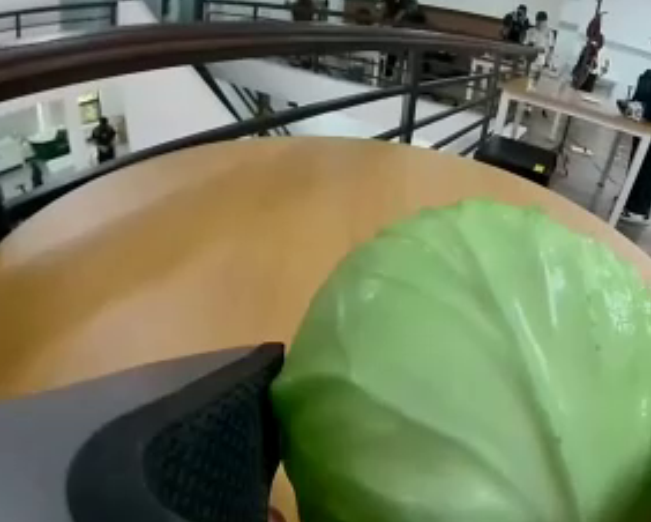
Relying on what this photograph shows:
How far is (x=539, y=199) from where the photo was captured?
0.57m

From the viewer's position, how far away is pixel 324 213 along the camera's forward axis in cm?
54.2

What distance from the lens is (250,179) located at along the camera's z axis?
630 millimetres

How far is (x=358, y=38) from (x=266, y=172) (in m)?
0.58

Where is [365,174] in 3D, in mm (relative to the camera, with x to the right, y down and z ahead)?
(70, -160, 648)

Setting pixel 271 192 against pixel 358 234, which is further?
pixel 271 192

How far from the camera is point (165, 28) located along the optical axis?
58.1cm

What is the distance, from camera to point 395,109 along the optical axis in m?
4.04

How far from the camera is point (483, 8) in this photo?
467.0 centimetres

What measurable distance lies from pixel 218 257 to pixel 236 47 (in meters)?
0.48

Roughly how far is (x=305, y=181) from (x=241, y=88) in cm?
587.5

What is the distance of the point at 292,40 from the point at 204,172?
0.39m

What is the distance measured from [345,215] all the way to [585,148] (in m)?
3.84

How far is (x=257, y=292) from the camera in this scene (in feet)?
1.38

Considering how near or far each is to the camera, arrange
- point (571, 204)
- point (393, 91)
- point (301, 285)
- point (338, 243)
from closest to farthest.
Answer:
point (301, 285)
point (338, 243)
point (571, 204)
point (393, 91)

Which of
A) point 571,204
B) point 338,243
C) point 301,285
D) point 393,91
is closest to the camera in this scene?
point 301,285

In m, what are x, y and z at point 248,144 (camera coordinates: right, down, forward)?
(-0.172, -0.237, 0.753)

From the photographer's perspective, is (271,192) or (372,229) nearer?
(372,229)

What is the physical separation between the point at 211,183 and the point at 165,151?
0.19m

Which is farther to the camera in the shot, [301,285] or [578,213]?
[578,213]

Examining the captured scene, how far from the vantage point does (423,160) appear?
2.323 ft

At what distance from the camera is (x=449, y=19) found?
4.86m

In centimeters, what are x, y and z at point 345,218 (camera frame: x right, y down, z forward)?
(2.8, -6.3, 53.2)
